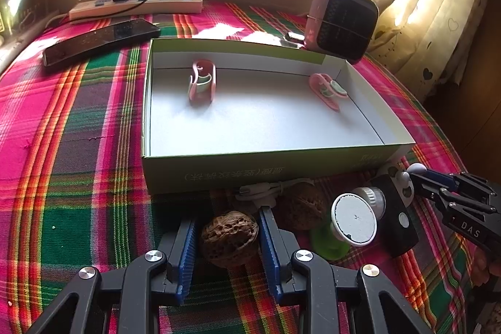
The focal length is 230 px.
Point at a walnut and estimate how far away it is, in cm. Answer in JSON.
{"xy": [229, 238], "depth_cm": 9.7}
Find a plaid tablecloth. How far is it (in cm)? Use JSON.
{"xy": [44, 163], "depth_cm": 12.4}
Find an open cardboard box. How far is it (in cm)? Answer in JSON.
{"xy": [264, 159], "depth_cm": 12.1}
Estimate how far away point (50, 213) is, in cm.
10.6
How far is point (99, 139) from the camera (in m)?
0.147
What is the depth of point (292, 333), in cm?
9.1
